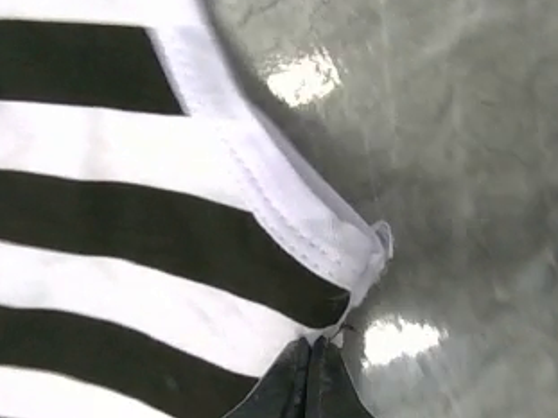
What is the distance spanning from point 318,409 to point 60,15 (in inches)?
4.75

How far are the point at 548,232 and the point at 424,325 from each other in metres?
0.038

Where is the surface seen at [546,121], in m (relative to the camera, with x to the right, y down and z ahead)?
(0.058, -0.019, 0.151)

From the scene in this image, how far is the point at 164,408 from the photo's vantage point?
0.634 feet

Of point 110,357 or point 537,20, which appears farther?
point 110,357

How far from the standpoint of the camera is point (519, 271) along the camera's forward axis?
0.161 m

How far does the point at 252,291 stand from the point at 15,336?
0.073 meters

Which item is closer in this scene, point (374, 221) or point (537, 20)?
point (537, 20)

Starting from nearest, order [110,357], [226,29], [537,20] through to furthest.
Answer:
[537,20]
[226,29]
[110,357]

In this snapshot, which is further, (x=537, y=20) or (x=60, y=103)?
(x=60, y=103)

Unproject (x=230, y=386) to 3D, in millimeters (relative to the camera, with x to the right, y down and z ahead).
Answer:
(-13, 47, 185)

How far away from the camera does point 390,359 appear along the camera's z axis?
0.176 meters

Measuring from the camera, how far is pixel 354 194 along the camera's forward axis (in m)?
0.168

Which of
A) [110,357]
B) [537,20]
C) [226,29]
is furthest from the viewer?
[110,357]

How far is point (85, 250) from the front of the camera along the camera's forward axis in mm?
190

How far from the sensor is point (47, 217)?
19.1 cm

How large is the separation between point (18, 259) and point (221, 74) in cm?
7.8

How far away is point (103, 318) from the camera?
192mm

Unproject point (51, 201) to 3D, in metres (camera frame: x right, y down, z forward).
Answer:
(-0.059, -0.001, 0.189)

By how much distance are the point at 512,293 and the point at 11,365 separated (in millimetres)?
140

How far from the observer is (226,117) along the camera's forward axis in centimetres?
16.9

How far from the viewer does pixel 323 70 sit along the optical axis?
0.163 m

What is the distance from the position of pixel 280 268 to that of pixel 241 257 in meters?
0.010
